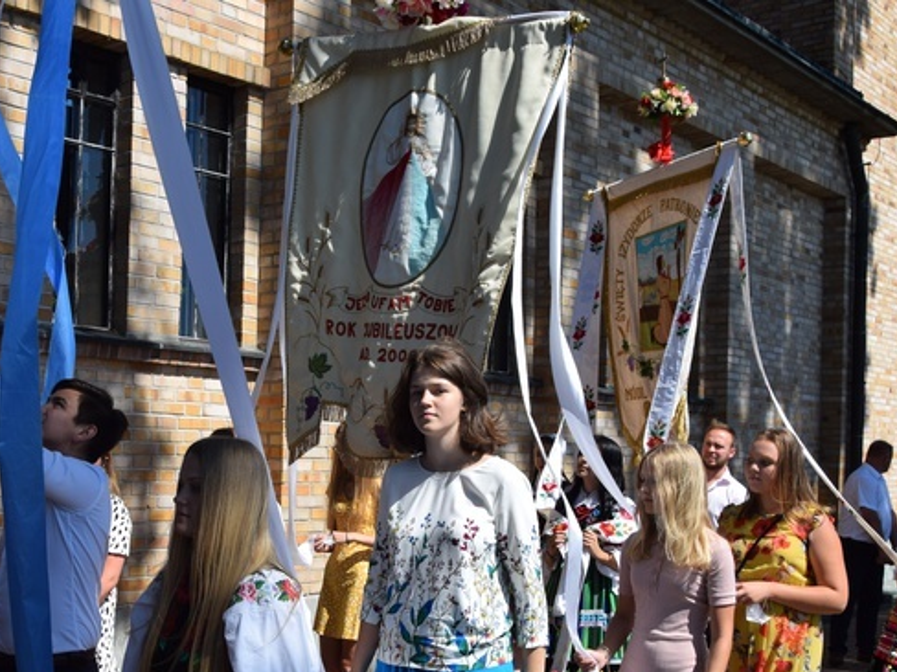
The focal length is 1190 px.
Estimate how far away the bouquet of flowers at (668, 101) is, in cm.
667.2
